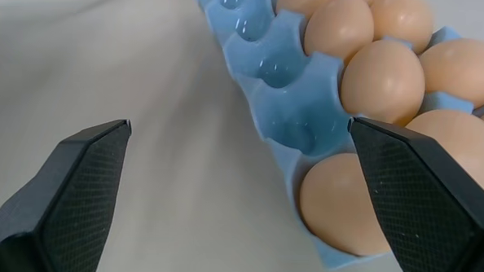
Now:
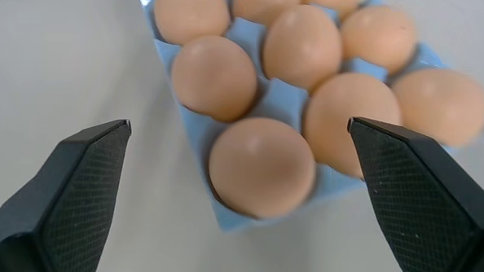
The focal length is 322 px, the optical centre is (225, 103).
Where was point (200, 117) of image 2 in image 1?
[290, 151]
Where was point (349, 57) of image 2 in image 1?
[431, 92]
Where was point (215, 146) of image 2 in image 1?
[309, 182]
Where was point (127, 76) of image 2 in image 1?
[200, 107]
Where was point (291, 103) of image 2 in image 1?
hidden
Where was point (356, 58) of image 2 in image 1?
[439, 92]
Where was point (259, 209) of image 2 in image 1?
[360, 249]
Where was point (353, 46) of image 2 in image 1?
[435, 80]
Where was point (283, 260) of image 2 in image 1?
out of view
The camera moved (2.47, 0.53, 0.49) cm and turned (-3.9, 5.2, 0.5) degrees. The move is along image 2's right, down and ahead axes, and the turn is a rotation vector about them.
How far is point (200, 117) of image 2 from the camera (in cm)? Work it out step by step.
Same point in image 1: (290, 151)
Lens distortion: small
With the camera's turn undone = (290, 151) rotated by (3.9, -5.2, -0.5) degrees = (260, 128)
Parallax in x = 260 - 200 = 60 px
Pixels from centre = 260 - 225 = 35 px
Depth = (focal length * move right - pixels from centre * move ahead) / parallax = (322 * 2.47 - 35 * 0.49) / 60 = (795.34 - 17.15) / 60 = 778.19 / 60 = 13.0 cm
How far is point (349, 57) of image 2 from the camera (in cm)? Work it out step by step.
Same point in image 1: (431, 92)
Lens distortion: small
With the camera's turn undone = (431, 92) rotated by (3.9, -5.2, -0.5) degrees = (393, 69)
Parallax in x = 393 - 349 = 44 px
Pixels from centre = 393 - 225 = 168 px
Depth = (focal length * move right - pixels from centre * move ahead) / parallax = (322 * 2.47 - 168 * 0.49) / 44 = (795.34 - 82.32) / 44 = 713.02 / 44 = 16.2 cm
